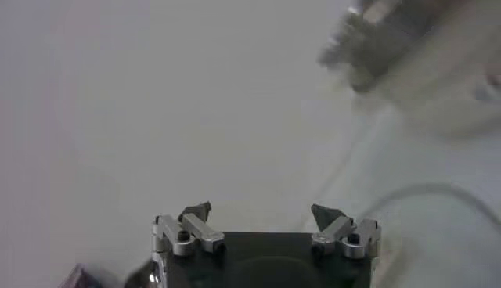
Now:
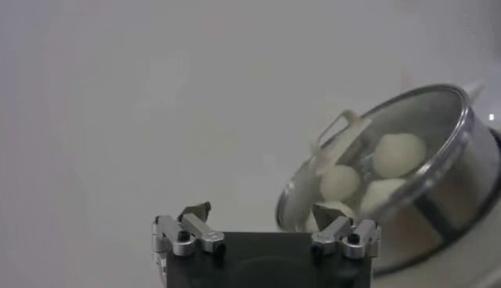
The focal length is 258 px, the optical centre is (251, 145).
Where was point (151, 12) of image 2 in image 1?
out of view
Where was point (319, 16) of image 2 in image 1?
out of view
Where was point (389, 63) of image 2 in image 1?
out of view
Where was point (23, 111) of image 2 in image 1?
[77, 70]
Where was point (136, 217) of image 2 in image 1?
[191, 142]
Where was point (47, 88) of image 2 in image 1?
[89, 44]
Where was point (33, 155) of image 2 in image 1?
[93, 107]
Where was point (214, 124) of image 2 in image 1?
[240, 37]
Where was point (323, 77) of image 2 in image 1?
out of view
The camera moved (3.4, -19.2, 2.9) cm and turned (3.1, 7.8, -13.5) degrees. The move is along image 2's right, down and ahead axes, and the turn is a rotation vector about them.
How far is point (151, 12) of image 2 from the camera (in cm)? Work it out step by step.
Match in image 1: out of view, so can't triangulate
Estimated depth ≈ 59.1 cm
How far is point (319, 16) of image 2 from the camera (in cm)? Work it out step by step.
Match in image 1: out of view, so can't triangulate
Estimated depth ≈ 65.2 cm
